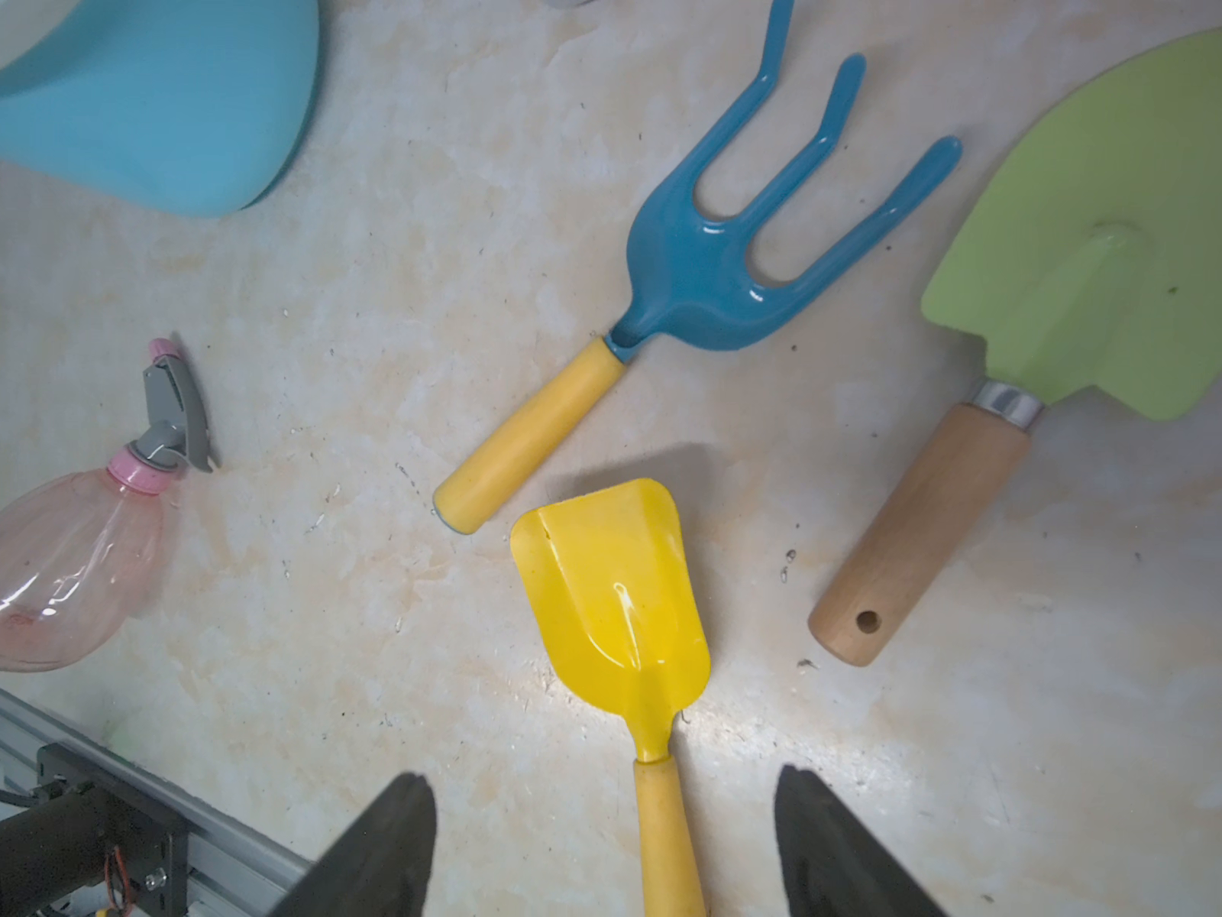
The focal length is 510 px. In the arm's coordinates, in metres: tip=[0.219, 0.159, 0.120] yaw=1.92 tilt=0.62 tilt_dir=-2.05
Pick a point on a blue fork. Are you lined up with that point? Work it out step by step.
Blue fork: pixel (700, 300)
Going straight down, the gripper lands at: (734, 622)
Offset right in the image ≈ -0.011 m
Offset up in the image ≈ 0.111 m
Image right, in the arm's axes = (cos(yaw), sin(yaw)) = (cos(1.92), sin(1.92)) = (-0.342, 0.940)
Image up, in the arm's axes = (-sin(yaw), cos(yaw)) = (-0.940, -0.342)
Move = offset right × image right + offset up × image up = -0.011 × (-0.342, 0.940) + 0.111 × (-0.940, -0.342) = (-0.101, -0.048) m
New position = tip + move = (0.219, 0.159) + (-0.101, -0.048) = (0.118, 0.111) m
Length of the move = √((-0.101)² + (-0.048)²) = 0.112 m
Lined up (within 0.02 m)? 0.112 ≥ 0.02, so no
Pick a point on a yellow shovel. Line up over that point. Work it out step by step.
Yellow shovel: pixel (598, 549)
Going straight down, the gripper lands at: (734, 622)
Offset right in the image ≈ -0.048 m
Offset up in the image ≈ 0.025 m
Image right, in the arm's axes = (cos(yaw), sin(yaw)) = (cos(1.92), sin(1.92)) = (-0.342, 0.940)
Image up, in the arm's axes = (-sin(yaw), cos(yaw)) = (-0.940, -0.342)
Move = offset right × image right + offset up × image up = -0.048 × (-0.342, 0.940) + 0.025 × (-0.940, -0.342) = (-0.007, -0.054) m
New position = tip + move = (0.219, 0.159) + (-0.007, -0.054) = (0.212, 0.105) m
Length of the move = √((-0.007)² + (-0.054)²) = 0.054 m
Lined up before moving (within 0.02 m)? 0.054 ≥ 0.02, so no
